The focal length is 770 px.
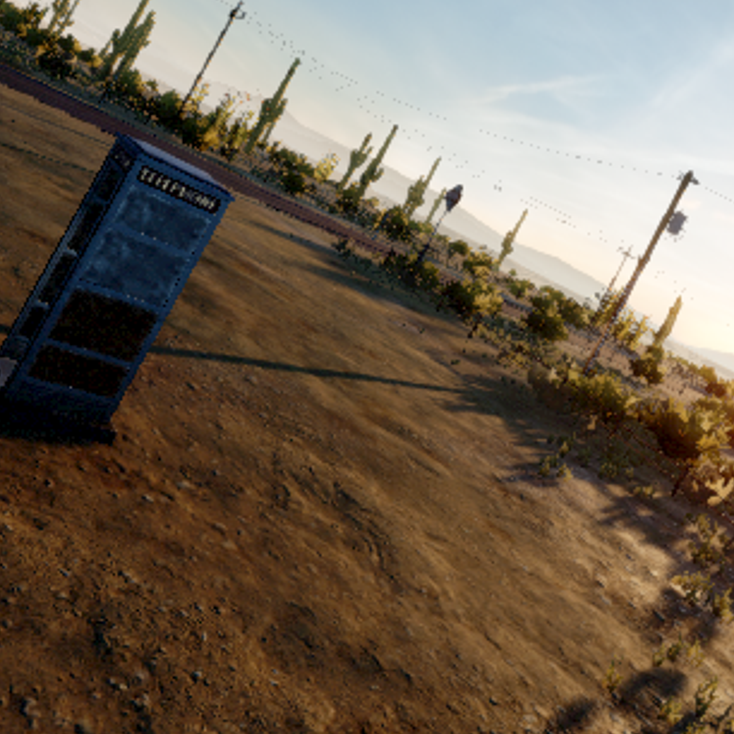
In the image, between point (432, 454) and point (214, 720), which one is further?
point (432, 454)

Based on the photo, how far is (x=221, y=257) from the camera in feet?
61.8

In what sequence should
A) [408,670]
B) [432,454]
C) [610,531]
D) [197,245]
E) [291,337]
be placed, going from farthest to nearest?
[291,337] → [610,531] → [432,454] → [197,245] → [408,670]

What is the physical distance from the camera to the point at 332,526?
29.3 feet

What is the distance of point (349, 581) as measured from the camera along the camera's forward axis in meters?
7.98

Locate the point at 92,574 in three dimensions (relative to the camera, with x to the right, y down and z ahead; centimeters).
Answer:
(-194, 140, 624)

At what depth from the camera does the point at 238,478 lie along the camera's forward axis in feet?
29.2

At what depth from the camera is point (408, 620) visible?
7877 millimetres

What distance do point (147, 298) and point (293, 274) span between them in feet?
46.1

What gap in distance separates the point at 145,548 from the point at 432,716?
2651mm

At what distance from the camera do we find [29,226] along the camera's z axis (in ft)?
44.9

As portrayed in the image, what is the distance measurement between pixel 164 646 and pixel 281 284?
557 inches

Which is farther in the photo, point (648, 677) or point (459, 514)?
point (459, 514)

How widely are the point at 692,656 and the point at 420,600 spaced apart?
14.9ft

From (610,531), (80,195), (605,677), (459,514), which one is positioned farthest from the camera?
(80,195)

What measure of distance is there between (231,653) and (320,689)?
2.39 ft

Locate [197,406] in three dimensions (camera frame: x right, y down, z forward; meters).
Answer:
(-2.04, 0.38, 10.10)

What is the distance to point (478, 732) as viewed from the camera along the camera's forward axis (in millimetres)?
6811

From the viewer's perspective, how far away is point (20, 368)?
7.48 m

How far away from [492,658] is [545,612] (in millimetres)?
1812

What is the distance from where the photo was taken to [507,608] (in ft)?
30.3

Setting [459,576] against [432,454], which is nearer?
[459,576]

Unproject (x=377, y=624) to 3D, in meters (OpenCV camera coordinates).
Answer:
(0.15, 2.20, 7.52)
